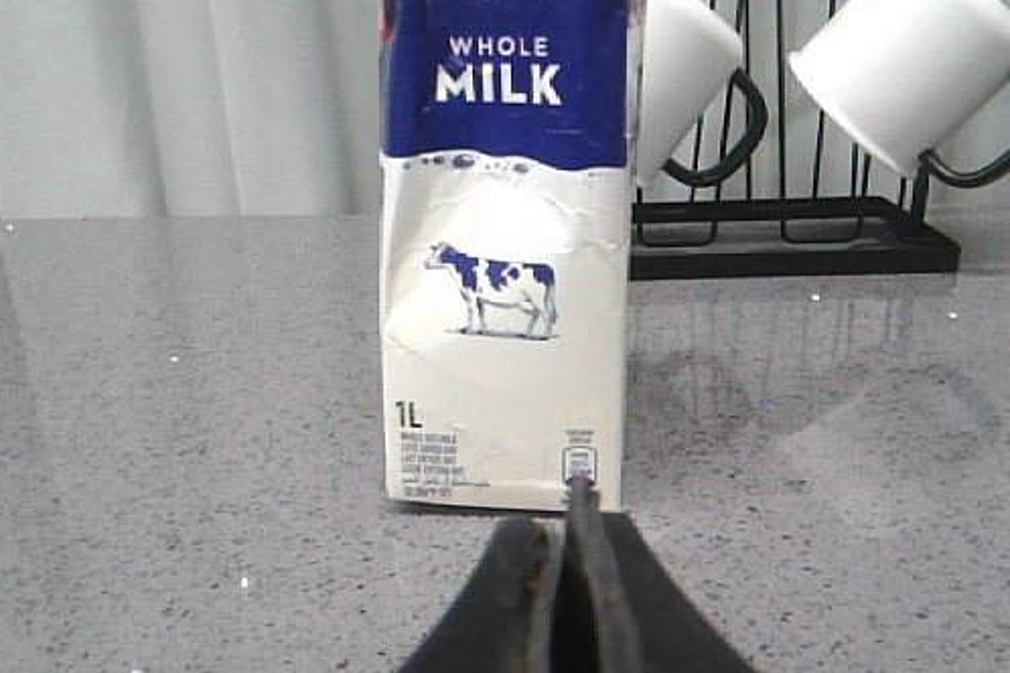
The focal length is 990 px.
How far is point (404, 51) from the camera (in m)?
0.269
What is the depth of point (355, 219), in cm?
69.3
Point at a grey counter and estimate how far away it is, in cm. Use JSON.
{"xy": [153, 524], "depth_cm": 31.7}
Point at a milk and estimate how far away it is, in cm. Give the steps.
Location: (506, 217)
Opposite edges: (382, 212), (629, 212)
Size in the image = 629 - 382 = 247 px
Actual size ≈ 7.1 cm
Depth = focal length · actual size / size in the image = 990 · 7.1 / 247 = 28.5 cm
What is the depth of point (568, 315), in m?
0.285
